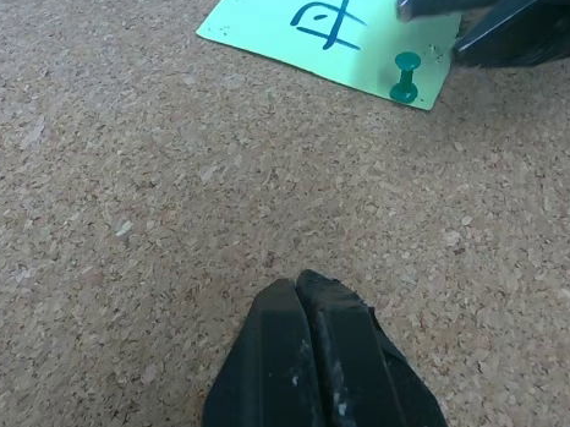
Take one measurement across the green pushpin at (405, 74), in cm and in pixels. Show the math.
Real size: about 1.3 cm
Endpoints: (403, 102), (407, 52)
Apparent size = sqrt((407 - 403)^2 + (102 - 52)^2) = 50 px
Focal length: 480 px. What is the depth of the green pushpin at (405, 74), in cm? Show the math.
Distance from the camera = focal length * real size / apparent size = 480 * 1.3 / 50 = 12.5 cm
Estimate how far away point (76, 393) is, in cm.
9.4
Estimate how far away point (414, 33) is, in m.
0.154
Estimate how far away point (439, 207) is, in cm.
11.8
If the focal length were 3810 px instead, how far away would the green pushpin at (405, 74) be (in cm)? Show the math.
Distance from the camera = focal length * real size / apparent size = 3810 * 1.3 / 50 = 99.1 cm
